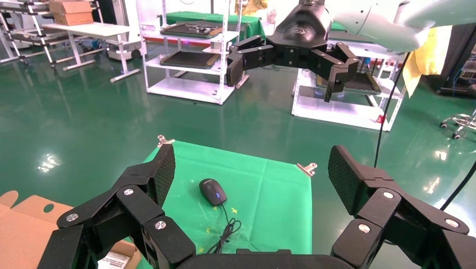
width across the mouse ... 0.052 m
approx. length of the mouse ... 0.087 m
